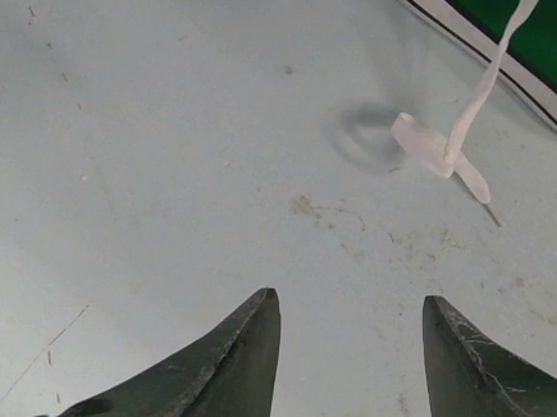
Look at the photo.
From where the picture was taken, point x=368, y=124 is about 30.0 centimetres away.
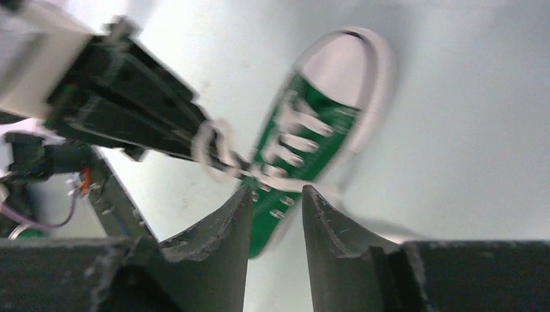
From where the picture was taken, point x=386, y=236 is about 24.8 centimetres away.
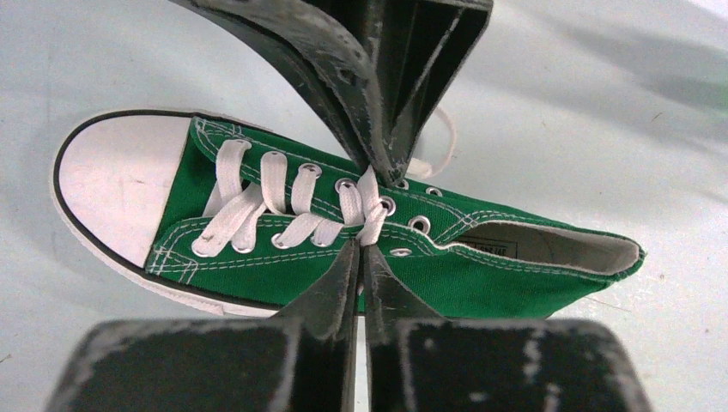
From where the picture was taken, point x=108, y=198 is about 15.4 centimetres away.
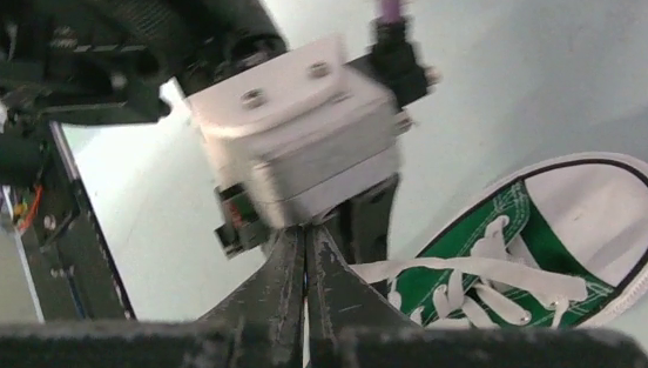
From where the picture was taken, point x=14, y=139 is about 54.3 centimetres away.
